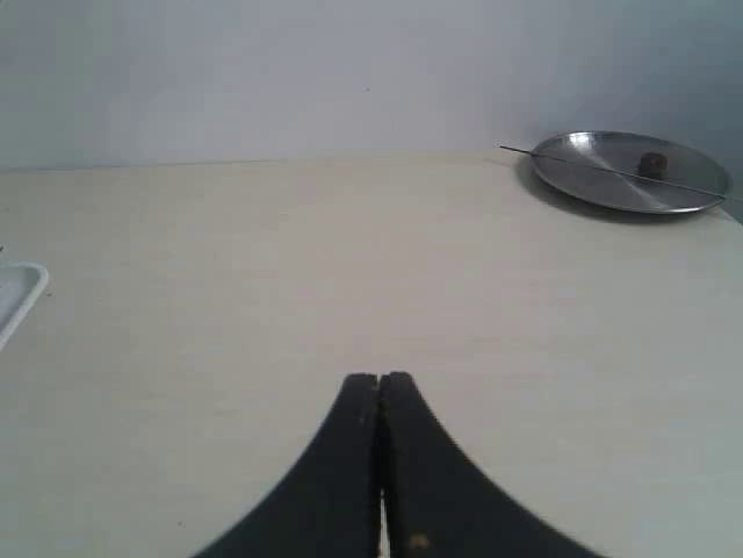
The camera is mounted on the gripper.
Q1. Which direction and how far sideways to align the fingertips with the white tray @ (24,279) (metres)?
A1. 0.276 left

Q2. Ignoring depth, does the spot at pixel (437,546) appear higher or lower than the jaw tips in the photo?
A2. lower

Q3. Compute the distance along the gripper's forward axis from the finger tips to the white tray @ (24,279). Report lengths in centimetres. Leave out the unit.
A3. 33.3

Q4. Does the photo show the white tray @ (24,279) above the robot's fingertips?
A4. yes

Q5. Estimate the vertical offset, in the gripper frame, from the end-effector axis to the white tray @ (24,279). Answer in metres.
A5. 0.106 down

